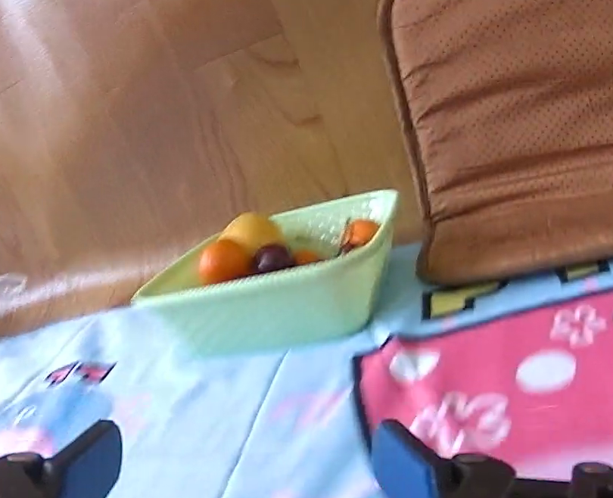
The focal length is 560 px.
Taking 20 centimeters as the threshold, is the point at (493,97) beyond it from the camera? yes
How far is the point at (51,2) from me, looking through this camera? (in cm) The depth is 47.0 centimeters.
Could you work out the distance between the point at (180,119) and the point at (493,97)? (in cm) Around 27.9 centimeters, point to point.
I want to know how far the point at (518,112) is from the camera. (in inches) I'd say 17.2 inches.
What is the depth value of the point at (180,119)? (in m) It's about 0.507 meters away.
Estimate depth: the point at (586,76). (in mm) Approximately 408 millimeters.
